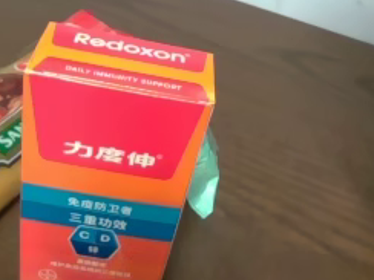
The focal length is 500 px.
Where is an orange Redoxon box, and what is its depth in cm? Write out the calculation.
Position in the image: (118, 169)
Opposite edges: (22, 157), (189, 191)
Apparent size = sqrt((189 - 22)^2 + (191 - 157)^2) = 170 px
Actual size: about 6.7 cm
Distance from the camera = focal length * actual size / apparent size = 500 * 6.7 / 170 = 19.7 cm
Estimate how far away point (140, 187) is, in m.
0.203
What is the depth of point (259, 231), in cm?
32.8
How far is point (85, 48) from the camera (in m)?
0.188
